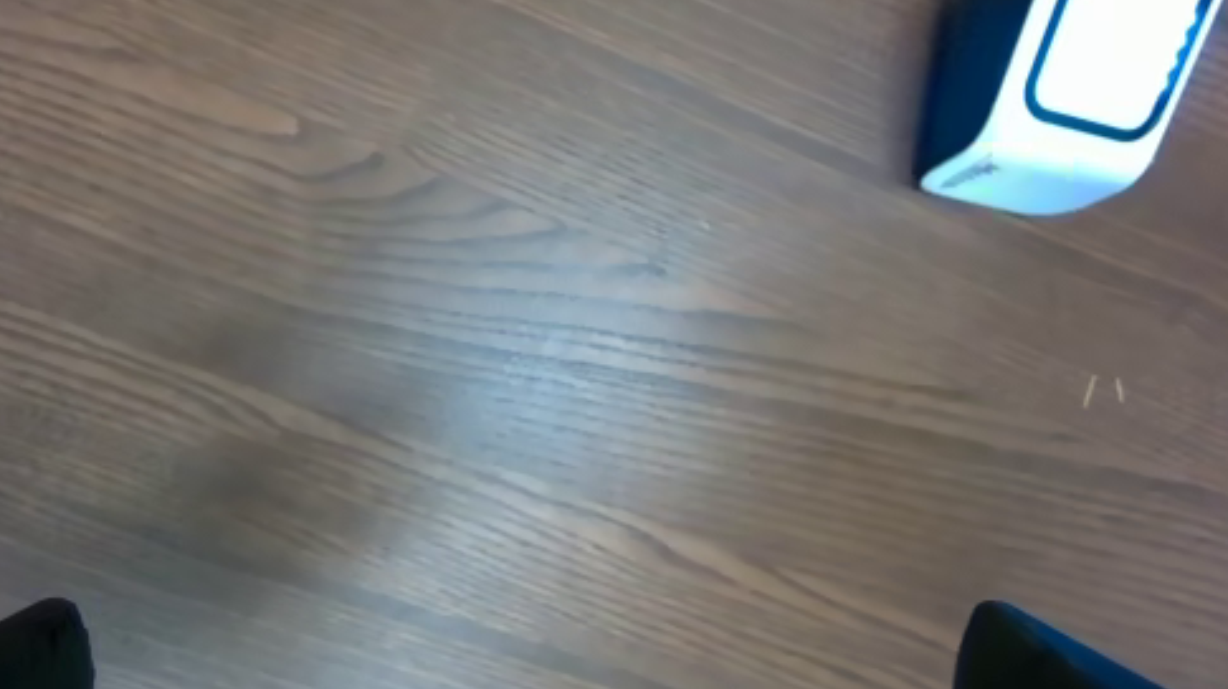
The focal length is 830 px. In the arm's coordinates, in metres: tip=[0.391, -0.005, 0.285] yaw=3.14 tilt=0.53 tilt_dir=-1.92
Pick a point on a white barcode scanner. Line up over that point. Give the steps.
White barcode scanner: at (1077, 26)
Going straight down, the gripper lands at: (382, 452)
Gap right in the image ≈ 0.296 m
Gap up in the image ≈ 0.192 m
Image right, in the arm's axes = (cos(yaw), sin(yaw)) = (cos(3.14), sin(3.14)) = (-1.000, 0.002)
Image up, in the arm's axes = (-sin(yaw), cos(yaw)) = (-0.002, -1.000)
Move = gap right · image right + gap up · image up = 0.296 · (-1.000, 0.002) + 0.192 · (-0.002, -1.000) = (-0.296, -0.191) m
Goal = tip + move = (0.391, -0.005) + (-0.296, -0.191) = (0.095, -0.196) m
Distance to move = √((-0.296)² + (-0.191)²) = 0.352 m
Lined up already (within 0.02 m)? 0.352 ≥ 0.02, so no
